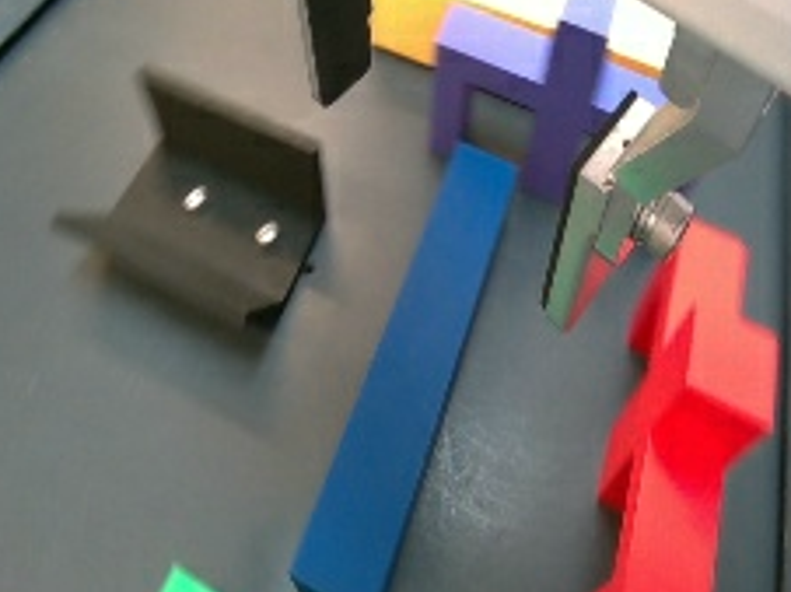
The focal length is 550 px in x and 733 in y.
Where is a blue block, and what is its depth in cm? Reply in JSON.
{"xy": [351, 548], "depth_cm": 22.7}
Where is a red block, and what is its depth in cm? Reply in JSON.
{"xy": [705, 397], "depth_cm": 19.2}
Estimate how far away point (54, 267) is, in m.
0.32
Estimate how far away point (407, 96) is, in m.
0.39
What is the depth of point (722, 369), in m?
0.20
